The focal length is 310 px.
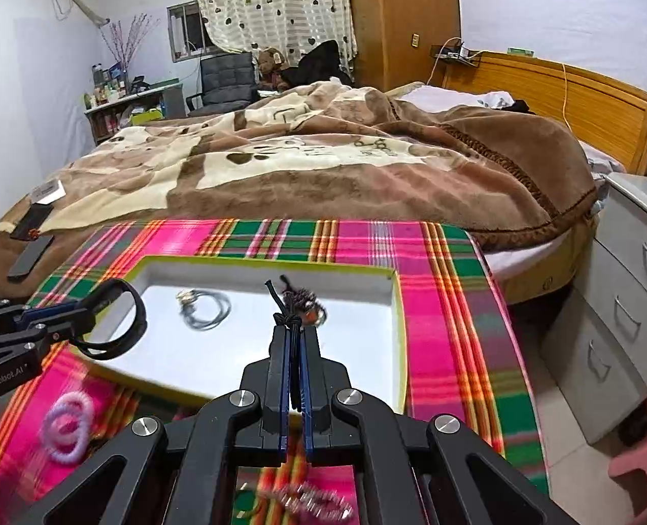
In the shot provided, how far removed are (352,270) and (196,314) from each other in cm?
15.9

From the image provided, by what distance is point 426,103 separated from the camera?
4.319 ft

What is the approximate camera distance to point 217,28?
6.153ft

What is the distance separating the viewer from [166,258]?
1.048 ft

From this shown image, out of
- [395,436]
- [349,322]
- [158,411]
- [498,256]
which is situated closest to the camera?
[395,436]

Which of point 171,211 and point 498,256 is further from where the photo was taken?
point 171,211

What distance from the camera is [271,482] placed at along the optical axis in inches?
6.58

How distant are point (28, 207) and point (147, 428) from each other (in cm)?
98.6

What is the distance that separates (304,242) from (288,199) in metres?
0.259

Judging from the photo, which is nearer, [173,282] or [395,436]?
[395,436]

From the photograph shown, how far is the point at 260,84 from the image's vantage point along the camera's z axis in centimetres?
216.6

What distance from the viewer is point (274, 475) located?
6.74 inches

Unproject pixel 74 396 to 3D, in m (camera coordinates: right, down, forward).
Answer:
(-0.215, 0.122, 0.191)

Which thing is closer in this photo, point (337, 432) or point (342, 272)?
point (337, 432)

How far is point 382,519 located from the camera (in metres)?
0.042

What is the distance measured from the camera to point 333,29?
2.030 m

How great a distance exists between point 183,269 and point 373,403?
0.977 ft

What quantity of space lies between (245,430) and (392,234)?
0.357 metres

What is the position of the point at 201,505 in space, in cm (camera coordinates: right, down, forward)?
(-2.1, 4.6, 4.2)

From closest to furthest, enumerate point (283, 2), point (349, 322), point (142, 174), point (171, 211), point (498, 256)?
point (349, 322)
point (498, 256)
point (171, 211)
point (142, 174)
point (283, 2)

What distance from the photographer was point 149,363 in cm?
23.9

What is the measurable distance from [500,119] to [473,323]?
0.721 meters

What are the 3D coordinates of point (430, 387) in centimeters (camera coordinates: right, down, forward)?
(8.7, 9.8, 22.4)
